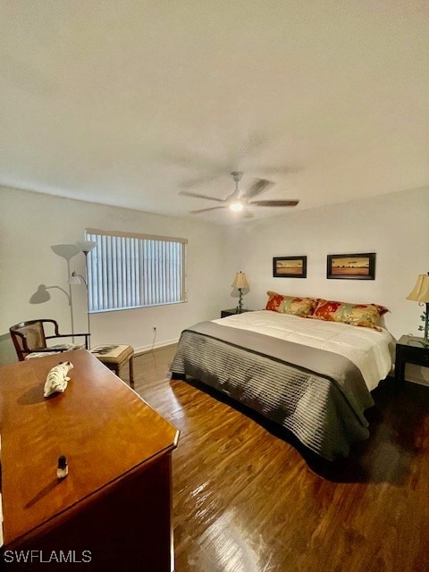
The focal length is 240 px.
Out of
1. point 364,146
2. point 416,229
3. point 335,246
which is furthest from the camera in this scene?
point 335,246

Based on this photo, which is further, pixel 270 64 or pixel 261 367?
pixel 261 367

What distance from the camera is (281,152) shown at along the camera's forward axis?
2.02m

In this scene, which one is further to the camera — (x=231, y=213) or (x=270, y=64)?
(x=231, y=213)

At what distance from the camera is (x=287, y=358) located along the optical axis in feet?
6.91

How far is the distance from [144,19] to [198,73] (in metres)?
0.33

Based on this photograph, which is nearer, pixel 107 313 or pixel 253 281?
pixel 107 313

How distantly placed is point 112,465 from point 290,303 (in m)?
3.54

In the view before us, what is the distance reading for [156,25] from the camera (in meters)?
1.00

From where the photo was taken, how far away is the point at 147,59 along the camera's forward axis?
115 cm

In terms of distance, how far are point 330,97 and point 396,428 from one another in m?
2.65

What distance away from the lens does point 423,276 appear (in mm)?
2668

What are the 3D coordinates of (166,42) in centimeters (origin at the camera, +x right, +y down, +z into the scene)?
(-21, -108, 107)

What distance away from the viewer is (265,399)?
2.12 meters

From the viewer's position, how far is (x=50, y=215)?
3.17 metres

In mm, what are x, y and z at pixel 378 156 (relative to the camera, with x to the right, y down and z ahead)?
(1441, -1135, 2131)

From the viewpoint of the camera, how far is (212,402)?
2572 mm

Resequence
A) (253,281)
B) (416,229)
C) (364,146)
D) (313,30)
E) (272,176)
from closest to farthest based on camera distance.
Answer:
1. (313,30)
2. (364,146)
3. (272,176)
4. (416,229)
5. (253,281)

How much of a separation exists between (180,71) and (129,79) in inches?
11.0

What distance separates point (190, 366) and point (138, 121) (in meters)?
2.45

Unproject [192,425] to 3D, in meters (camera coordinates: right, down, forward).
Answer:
(-0.20, 1.26, 2.19)

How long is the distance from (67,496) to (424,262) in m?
3.81

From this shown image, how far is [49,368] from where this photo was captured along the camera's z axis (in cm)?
152
